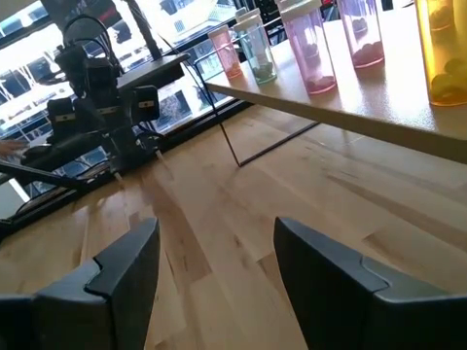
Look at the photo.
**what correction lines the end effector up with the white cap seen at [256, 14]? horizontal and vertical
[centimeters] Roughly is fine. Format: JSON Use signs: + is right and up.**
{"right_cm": 7, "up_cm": 11}

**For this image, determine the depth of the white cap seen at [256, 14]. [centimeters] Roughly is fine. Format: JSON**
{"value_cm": 39}

